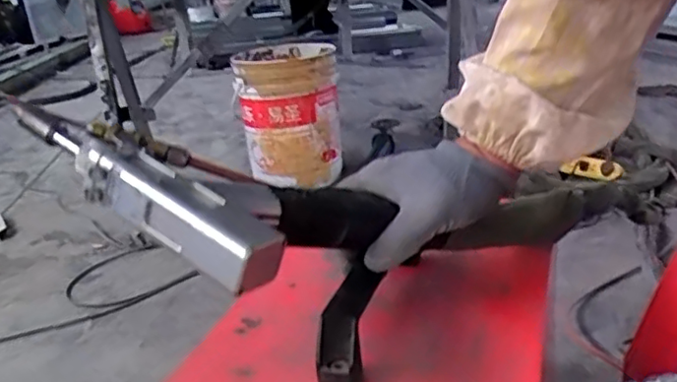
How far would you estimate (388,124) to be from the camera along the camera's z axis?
197.3 cm

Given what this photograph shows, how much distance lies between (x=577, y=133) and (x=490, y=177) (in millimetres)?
67

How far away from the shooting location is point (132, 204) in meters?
0.383

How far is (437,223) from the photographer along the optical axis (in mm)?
450

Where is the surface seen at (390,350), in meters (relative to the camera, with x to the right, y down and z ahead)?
(0.037, 0.115, 0.459)

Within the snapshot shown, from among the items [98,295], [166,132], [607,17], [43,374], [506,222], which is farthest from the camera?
[166,132]

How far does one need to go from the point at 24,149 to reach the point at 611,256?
2124mm

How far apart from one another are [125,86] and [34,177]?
0.836 m

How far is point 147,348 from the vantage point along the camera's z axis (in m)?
1.172

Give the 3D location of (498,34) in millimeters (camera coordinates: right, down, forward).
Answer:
(119, -116, 477)

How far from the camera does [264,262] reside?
0.361 metres

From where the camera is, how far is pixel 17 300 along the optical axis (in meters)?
1.398

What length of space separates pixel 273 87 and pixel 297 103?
81mm

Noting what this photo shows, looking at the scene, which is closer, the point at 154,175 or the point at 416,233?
the point at 154,175

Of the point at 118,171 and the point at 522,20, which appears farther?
the point at 522,20

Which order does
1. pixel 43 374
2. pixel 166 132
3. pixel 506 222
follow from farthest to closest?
pixel 166 132 > pixel 43 374 > pixel 506 222

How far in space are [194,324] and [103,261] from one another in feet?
1.308

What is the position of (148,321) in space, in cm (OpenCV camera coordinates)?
(-37.1, 25.4, 124.8)

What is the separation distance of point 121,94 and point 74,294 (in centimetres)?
48.7

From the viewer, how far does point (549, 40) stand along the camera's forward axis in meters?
0.440

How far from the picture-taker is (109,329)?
4.027ft

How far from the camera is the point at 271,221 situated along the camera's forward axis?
412mm

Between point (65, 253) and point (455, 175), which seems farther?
point (65, 253)
